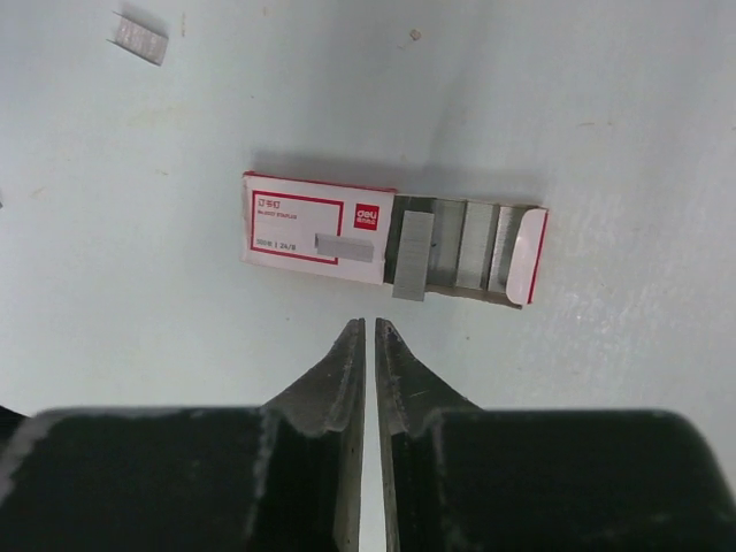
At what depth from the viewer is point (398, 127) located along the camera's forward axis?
0.180 meters

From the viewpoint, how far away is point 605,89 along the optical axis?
15.8 centimetres

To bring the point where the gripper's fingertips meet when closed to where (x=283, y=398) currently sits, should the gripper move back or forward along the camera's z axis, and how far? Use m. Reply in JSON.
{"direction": "back", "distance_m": 0.065}

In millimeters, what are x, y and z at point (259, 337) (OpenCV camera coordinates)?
(-55, 28, 217)

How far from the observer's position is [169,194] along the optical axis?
8.40 inches

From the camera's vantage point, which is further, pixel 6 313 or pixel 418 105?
pixel 6 313

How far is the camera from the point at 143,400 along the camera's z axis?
0.804ft

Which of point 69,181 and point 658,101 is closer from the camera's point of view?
point 658,101

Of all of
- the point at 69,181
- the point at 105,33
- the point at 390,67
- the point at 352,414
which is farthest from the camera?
the point at 69,181

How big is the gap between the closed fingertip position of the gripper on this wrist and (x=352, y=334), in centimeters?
2.4

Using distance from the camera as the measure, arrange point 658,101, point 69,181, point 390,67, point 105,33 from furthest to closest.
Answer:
point 69,181 > point 105,33 > point 390,67 > point 658,101

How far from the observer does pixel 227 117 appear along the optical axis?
0.649 ft

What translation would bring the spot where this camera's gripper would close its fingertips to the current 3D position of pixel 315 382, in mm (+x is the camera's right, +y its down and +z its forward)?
(-11, 4, -58)

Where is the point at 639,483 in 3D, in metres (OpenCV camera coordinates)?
(0.019, 0.014, 0.031)

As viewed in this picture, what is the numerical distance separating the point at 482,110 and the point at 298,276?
10.4 cm

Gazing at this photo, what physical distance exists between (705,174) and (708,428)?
0.096 metres

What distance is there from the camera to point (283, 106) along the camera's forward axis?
7.48 inches

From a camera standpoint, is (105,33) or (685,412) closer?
(685,412)

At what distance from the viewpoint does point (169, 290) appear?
22.5 centimetres

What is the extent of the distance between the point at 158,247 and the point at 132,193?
2.9cm

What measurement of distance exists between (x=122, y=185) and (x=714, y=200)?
0.826 feet

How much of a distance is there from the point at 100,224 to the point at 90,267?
0.025 meters

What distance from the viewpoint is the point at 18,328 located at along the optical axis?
10.19 inches

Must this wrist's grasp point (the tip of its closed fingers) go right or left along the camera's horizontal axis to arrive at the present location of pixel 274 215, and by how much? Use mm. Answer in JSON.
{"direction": "left", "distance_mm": 41}

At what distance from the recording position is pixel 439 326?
192 millimetres

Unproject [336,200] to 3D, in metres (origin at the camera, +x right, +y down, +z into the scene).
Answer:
(-0.015, -0.032, 0.182)

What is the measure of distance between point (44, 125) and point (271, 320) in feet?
0.502
